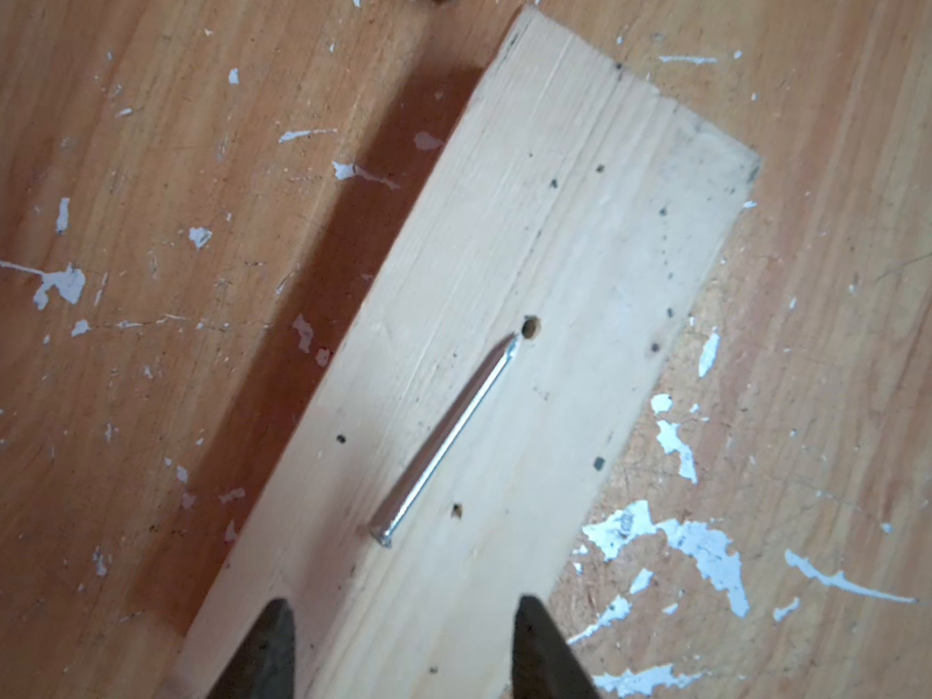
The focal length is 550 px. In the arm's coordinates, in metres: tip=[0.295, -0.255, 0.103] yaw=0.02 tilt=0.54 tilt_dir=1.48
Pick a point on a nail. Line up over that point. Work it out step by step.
Nail: at (445, 437)
Spot straight below the gripper: (394, 544)
Offset right in the picture: about 0.013 m
Offset up in the picture: about 0.025 m
Picture right, in the arm's axes = (cos(yaw), sin(yaw)) = (cos(0.02), sin(0.02)) = (1.000, 0.020)
Picture up, in the arm's axes = (-sin(yaw), cos(yaw)) = (-0.020, 1.000)
Move = offset right * picture right + offset up * picture up = 0.013 * (1.000, 0.020) + 0.025 * (-0.020, 1.000) = (0.012, 0.025) m
Target = tip + move = (0.295, -0.255) + (0.012, 0.025) = (0.307, -0.230) m
Length of the move = sqrt(0.012^2 + 0.025^2) = 0.028 m
Lined up before the move (within 0.02 m)? 0.028 >= 0.02, so no
